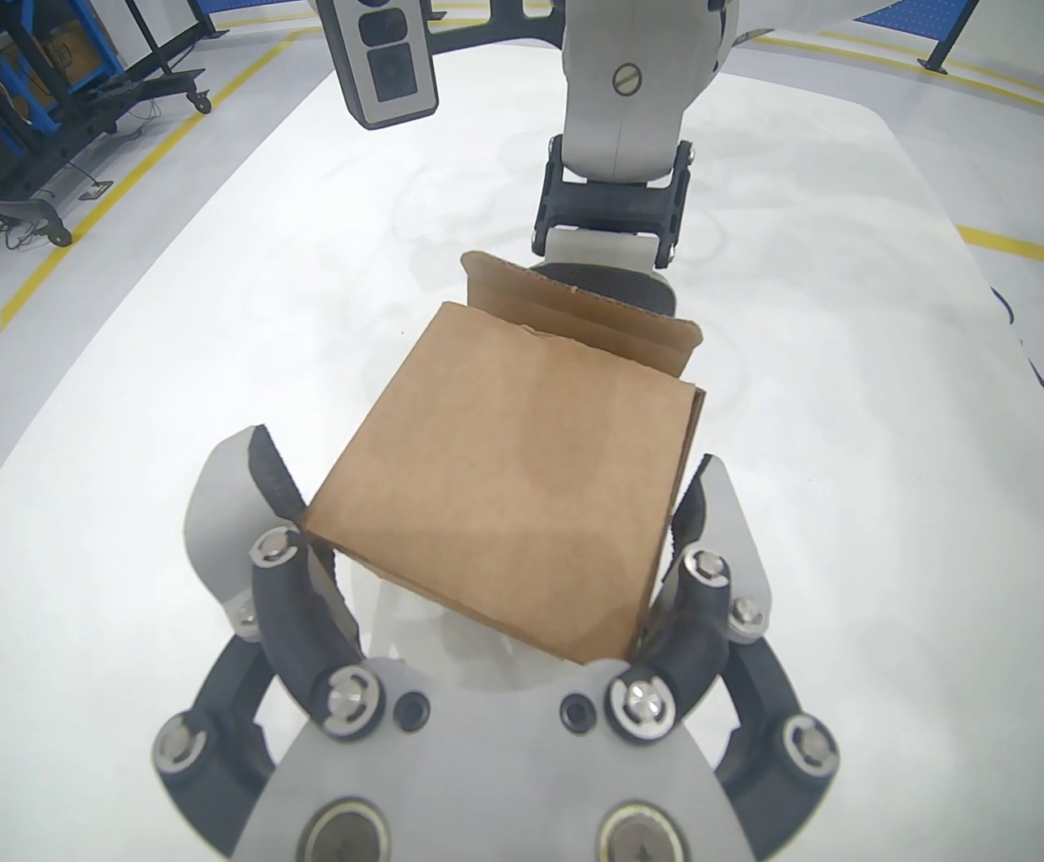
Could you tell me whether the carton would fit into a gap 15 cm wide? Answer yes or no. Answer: Yes.
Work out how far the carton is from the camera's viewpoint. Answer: Approx. 9.4 cm.
